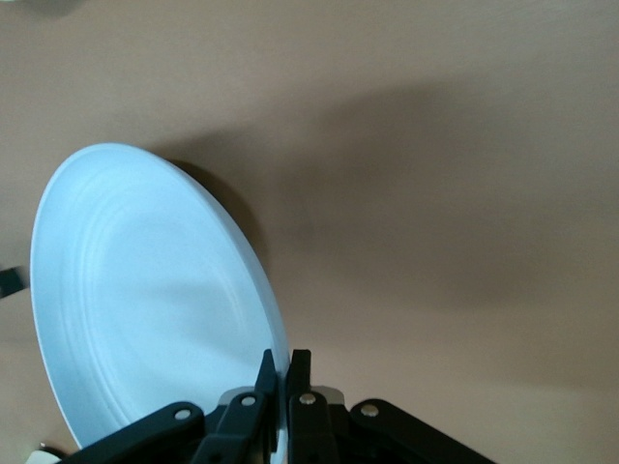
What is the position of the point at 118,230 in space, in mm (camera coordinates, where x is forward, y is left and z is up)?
(215, 112, 2)

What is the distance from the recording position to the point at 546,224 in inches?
11.79

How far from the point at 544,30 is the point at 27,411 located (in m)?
0.863

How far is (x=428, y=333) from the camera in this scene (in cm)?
37.4

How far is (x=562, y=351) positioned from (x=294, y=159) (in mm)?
302

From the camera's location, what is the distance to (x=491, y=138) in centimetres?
28.5

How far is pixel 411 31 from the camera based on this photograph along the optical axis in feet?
0.893

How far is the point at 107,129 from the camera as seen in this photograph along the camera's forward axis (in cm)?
38.5

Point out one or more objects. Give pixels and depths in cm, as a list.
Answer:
- blue plate (145, 290): 22.5 cm

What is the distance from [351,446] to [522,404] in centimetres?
35.5

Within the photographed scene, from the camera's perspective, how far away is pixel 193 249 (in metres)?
0.203

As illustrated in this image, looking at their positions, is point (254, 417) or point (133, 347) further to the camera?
point (133, 347)

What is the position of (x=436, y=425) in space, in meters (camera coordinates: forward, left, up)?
(0.407, -0.137, -0.211)

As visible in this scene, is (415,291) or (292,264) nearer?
(415,291)

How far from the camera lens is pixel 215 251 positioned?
0.650 ft

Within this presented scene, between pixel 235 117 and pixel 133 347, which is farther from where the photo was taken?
pixel 235 117

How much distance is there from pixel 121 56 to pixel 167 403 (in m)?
0.310

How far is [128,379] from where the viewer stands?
0.781ft
